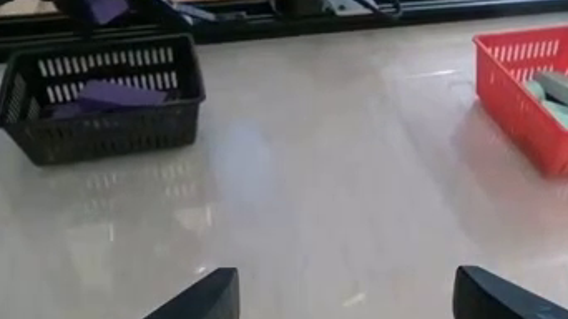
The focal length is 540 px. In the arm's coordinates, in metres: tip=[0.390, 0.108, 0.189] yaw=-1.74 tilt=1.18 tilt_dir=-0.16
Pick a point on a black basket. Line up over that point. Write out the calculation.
Black basket: pixel (100, 97)
Spot straight below the gripper: below the picture
Offset right in the picture ~ -0.186 m
Offset up in the picture ~ 0.318 m
Picture right, in the arm's axes = (cos(yaw), sin(yaw)) = (cos(-1.74), sin(-1.74)) = (-0.168, -0.986)
Picture up, in the arm's axes = (-sin(yaw), cos(yaw)) = (0.986, -0.168)
Move = offset right * picture right + offset up * picture up = -0.186 * (-0.168, -0.986) + 0.318 * (0.986, -0.168) = (0.345, 0.130) m
Target = tip + move = (0.390, 0.108) + (0.345, 0.130) = (0.735, 0.238) m
Length of the move = sqrt(0.345**2 + 0.130**2) = 0.369 m
Lined up already (within 0.02 m)? 0.369 >= 0.02, so no
